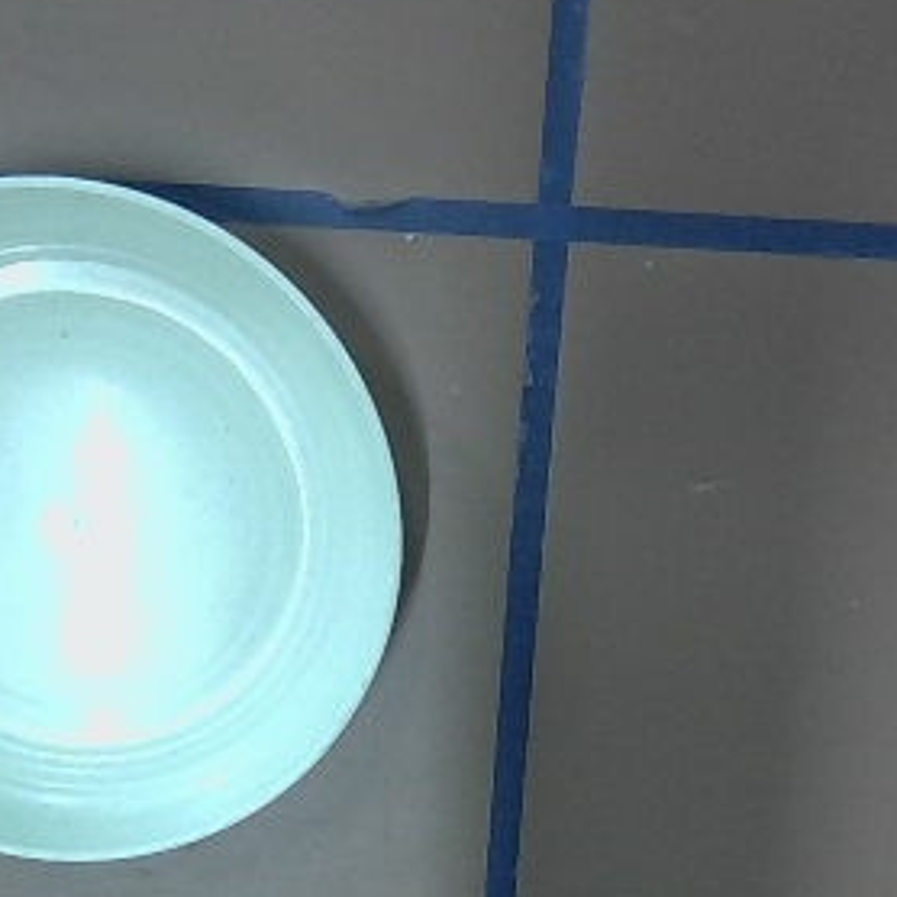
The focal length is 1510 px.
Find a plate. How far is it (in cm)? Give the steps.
Location: (56, 492)
Edges: (54, 179), (54, 856)
Size in pixels = 856 − 179 = 677 px
Physical size ≈ 19.5 cm
Distance = focal length × physical size / size in pixels = 1510 × 19.5 / 677 = 43.5 cm
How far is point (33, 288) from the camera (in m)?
0.43
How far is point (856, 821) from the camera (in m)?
0.47
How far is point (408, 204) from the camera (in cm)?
42.8
